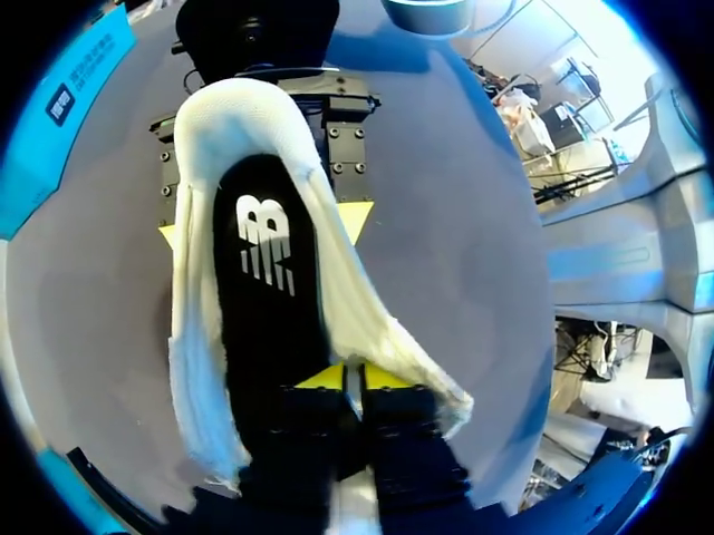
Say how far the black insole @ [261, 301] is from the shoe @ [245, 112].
around 9.4 cm
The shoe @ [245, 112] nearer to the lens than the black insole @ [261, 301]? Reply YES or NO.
YES
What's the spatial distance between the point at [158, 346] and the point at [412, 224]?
around 23.0 cm
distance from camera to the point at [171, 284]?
around 13.7 cm
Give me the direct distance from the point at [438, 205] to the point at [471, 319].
around 10.9 cm
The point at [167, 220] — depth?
around 8.9 cm
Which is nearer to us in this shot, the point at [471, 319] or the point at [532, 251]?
the point at [471, 319]
